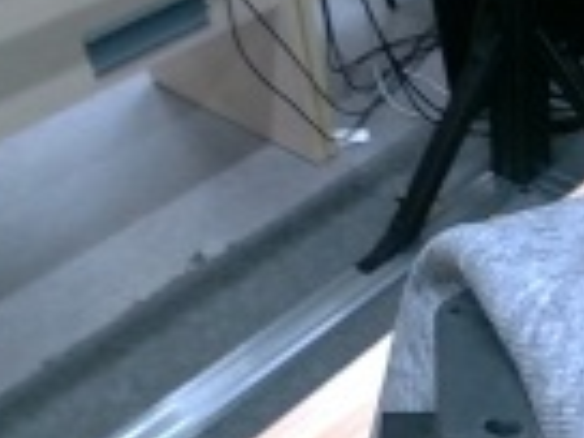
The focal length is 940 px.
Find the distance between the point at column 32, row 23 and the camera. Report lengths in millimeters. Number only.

1362

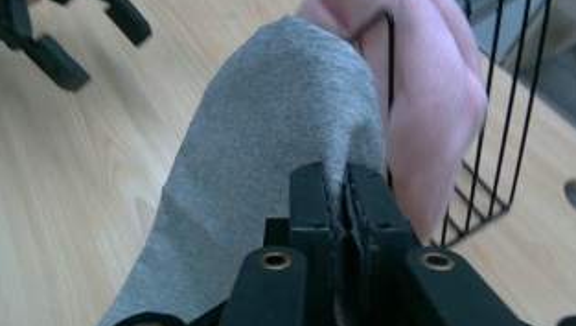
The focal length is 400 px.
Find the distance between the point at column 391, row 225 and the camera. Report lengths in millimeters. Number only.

77

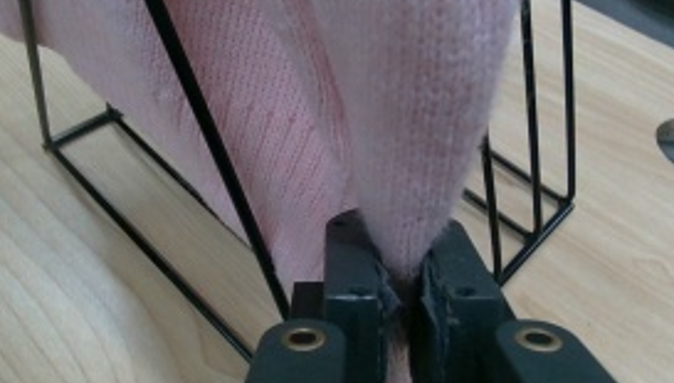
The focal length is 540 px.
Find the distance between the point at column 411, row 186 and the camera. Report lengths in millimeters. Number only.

80

